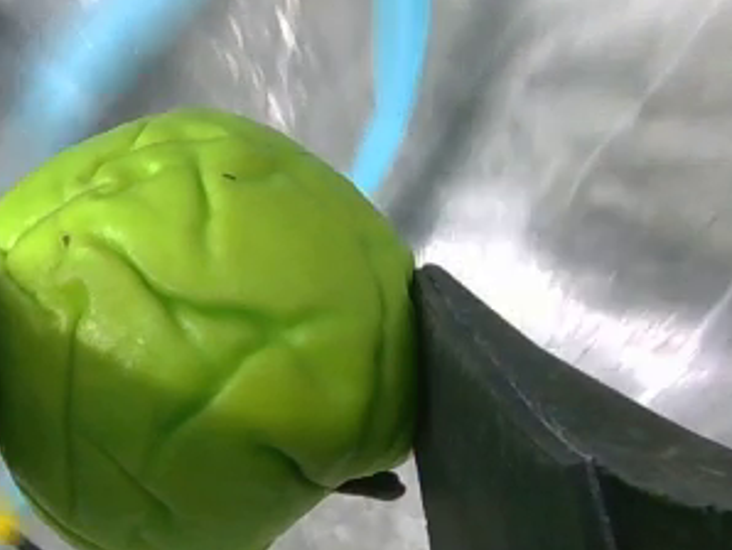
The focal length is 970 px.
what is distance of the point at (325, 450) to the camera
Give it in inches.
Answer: about 5 inches
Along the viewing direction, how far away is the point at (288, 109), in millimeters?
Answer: about 275 millimeters
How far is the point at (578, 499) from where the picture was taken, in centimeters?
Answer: about 8 centimeters
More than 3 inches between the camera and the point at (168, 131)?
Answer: yes
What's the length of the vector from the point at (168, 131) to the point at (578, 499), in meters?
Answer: about 0.08 meters
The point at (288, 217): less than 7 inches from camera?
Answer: yes
